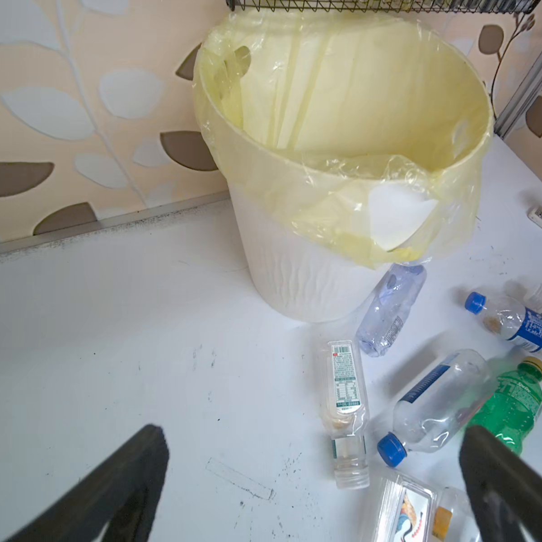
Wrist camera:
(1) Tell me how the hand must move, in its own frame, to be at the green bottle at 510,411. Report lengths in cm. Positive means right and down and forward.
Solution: 24.8, 23.5, 20.4
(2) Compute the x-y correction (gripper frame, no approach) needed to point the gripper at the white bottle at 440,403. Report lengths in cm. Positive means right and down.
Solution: 15.5, 21.7
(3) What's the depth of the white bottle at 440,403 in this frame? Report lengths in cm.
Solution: 37.2
